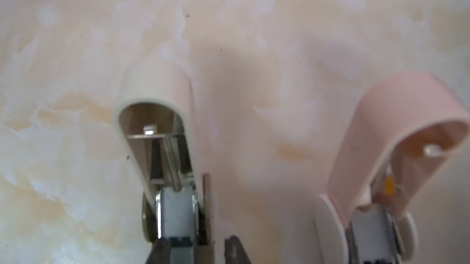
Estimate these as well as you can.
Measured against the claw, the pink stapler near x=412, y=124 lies right.
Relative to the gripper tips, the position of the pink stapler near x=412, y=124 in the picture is higher.
